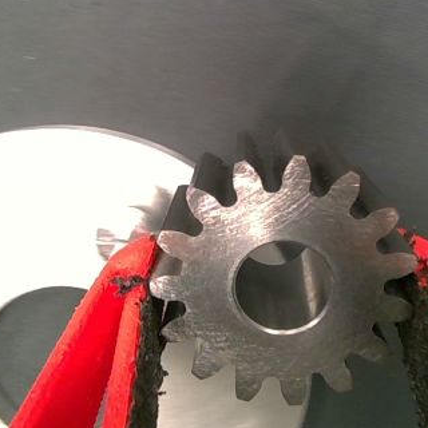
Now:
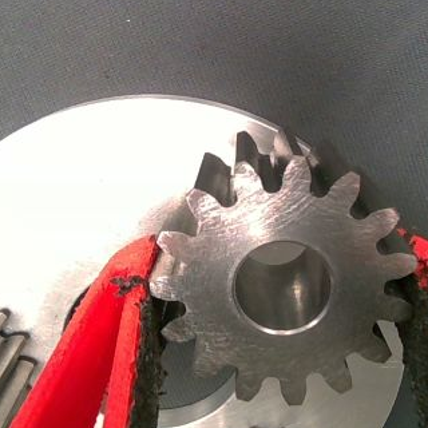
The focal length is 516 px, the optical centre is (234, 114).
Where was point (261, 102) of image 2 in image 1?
[156, 132]
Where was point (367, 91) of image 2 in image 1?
[254, 119]
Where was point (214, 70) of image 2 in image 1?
[111, 103]
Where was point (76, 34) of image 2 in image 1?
out of view
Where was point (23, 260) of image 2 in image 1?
out of view
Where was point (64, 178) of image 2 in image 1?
out of view
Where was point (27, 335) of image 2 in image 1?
out of view
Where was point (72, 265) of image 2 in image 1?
out of view
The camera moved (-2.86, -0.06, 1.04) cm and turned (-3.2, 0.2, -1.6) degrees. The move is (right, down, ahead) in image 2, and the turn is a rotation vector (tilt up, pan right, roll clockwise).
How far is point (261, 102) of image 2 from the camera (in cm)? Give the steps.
In image 1: (156, 132)
Lens distortion: small
Without the rotation = (156, 132) rotated by (3.2, -0.2, 1.6) degrees = (154, 101)
Parallax in x = 154 - 261 = -107 px
Pixels from centre = 154 - 234 = -80 px
Depth = (focal length × move right - pixels from centre × move ahead) / parallax = (516 × (-2.86) - (-80) × 1.04) / (-107) = (-1475.76 - (-83.2)) / (-107) = -1392.56 / (-107) = 13.0 cm
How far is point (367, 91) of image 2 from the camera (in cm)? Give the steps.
In image 1: (254, 119)
Lens distortion: small
Without the rotation = (254, 119) rotated by (3.2, -0.2, 1.6) degrees = (252, 91)
Parallax in x = 252 - 367 = -115 px
Pixels from centre = 252 - 234 = 18 px
Depth = (focal length × move right - pixels from centre × move ahead) / parallax = (516 × (-2.86) - 18 × 1.04) / (-115) = (-1475.76 - 18.72) / (-115) = -1494.48 / (-115) = 13.0 cm
